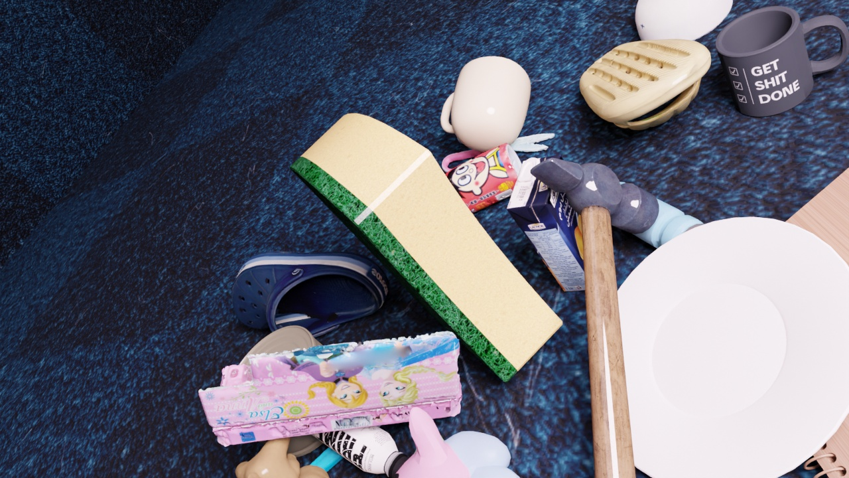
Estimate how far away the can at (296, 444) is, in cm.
68.4
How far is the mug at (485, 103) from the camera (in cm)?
79.7
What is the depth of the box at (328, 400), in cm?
56.4
